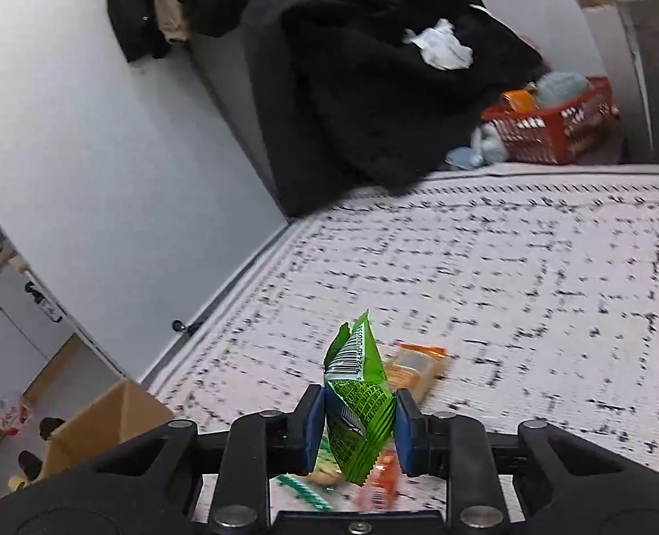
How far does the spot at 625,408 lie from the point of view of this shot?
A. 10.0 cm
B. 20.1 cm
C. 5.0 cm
B.
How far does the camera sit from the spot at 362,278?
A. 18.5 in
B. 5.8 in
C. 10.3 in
A.
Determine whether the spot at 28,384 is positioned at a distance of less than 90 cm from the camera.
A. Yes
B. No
B.
